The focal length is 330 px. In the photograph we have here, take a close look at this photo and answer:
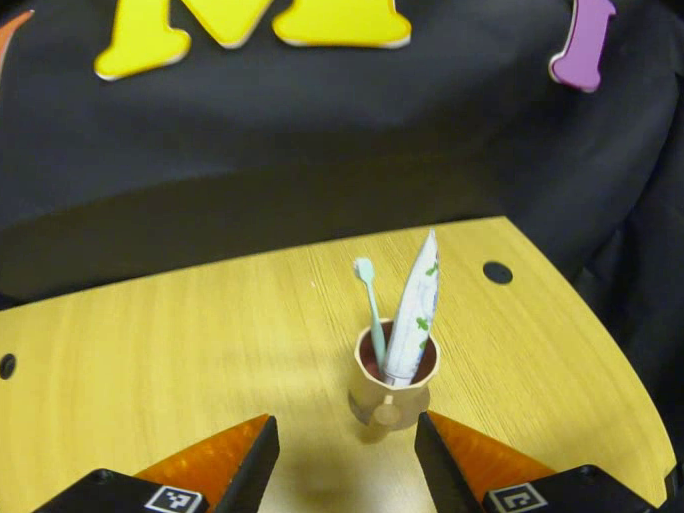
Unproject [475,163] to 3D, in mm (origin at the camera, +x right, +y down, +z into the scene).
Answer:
(221, -183, 486)

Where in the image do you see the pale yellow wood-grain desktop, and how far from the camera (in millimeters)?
(134, 364), 349 millimeters

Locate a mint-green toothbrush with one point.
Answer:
[371, 301]

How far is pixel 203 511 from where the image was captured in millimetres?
61

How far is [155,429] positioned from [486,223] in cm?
66.9

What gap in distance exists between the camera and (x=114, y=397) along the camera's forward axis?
0.307m

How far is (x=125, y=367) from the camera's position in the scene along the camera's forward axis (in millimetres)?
344

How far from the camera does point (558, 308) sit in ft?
1.416

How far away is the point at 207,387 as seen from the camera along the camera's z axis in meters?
0.332

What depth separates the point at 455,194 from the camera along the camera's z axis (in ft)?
1.739

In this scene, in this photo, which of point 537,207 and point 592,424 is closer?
point 592,424

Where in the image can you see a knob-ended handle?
(386,415)

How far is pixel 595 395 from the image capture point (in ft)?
1.001

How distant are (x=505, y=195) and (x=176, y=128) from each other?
542 millimetres

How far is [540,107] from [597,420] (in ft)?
1.826

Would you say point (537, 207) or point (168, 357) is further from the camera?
point (537, 207)

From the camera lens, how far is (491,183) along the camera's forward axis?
0.517 meters

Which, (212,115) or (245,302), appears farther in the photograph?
(245,302)

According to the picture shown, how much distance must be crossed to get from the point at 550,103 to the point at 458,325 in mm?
455

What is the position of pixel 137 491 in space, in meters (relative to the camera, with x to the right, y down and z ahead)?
(-0.068, 0.082, 0.059)
